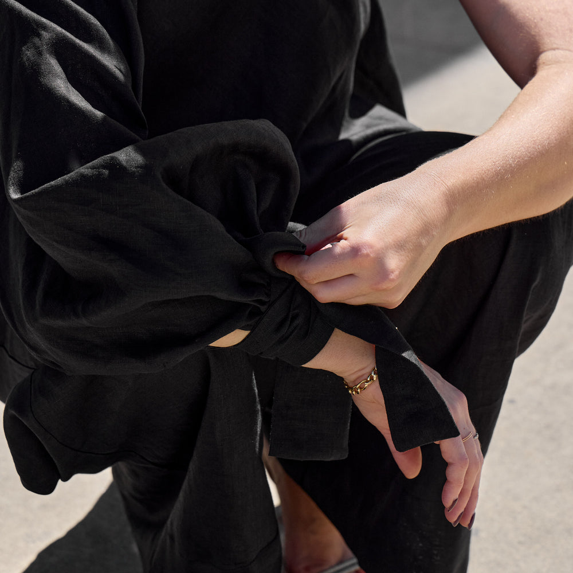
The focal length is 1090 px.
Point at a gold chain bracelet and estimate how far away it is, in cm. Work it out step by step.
Pixel: (362, 383)
Opposite edges: (349, 392), (377, 373)
Size in the image = √((377 - 349)² + (392 - 373)²) = 34 px
True size ≈ 2.7 cm
Distance = focal length × true size / size in the image = 1090 × 2.7 / 34 = 86.6 cm
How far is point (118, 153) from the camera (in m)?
0.732
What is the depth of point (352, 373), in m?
0.850
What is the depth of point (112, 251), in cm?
73.8
